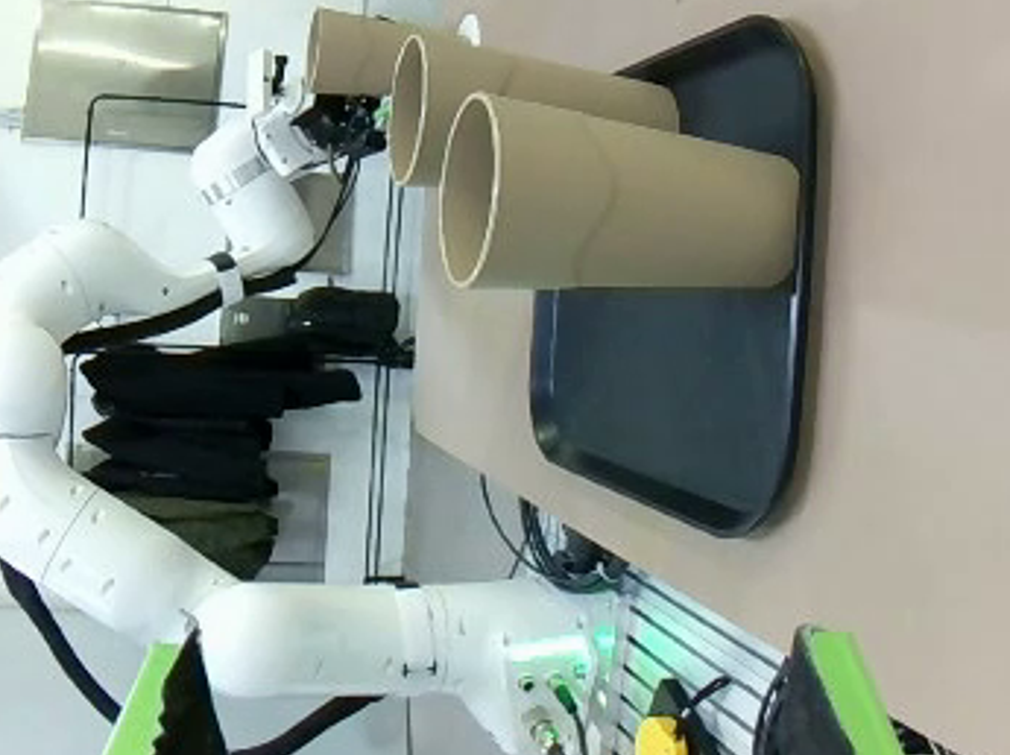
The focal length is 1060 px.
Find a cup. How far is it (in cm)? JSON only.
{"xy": [560, 197], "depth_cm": 43.2}
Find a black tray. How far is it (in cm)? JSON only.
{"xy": [663, 387], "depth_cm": 61.6}
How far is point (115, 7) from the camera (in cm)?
402.8
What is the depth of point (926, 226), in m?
0.400
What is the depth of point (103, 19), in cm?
401.2
